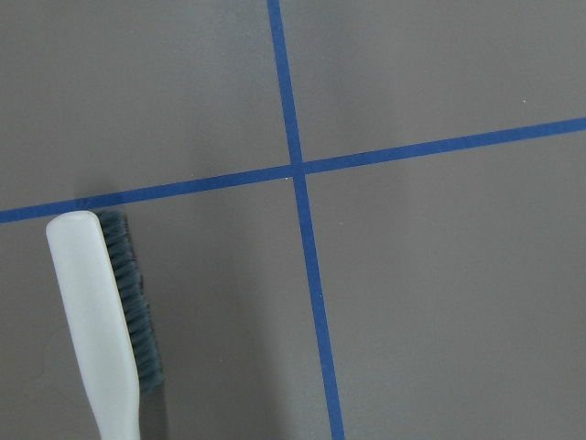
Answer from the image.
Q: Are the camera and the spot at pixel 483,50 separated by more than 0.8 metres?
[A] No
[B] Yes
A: [A] No
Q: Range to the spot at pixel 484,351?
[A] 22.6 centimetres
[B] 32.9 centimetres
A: [B] 32.9 centimetres
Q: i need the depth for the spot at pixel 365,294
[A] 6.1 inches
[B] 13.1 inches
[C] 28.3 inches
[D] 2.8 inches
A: [B] 13.1 inches
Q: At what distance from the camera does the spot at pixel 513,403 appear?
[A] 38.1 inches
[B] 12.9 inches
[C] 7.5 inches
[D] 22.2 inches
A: [B] 12.9 inches
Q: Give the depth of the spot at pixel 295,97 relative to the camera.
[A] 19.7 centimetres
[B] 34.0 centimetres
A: [B] 34.0 centimetres
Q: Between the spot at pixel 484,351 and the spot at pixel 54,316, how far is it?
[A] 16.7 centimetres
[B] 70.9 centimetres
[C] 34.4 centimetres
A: [C] 34.4 centimetres
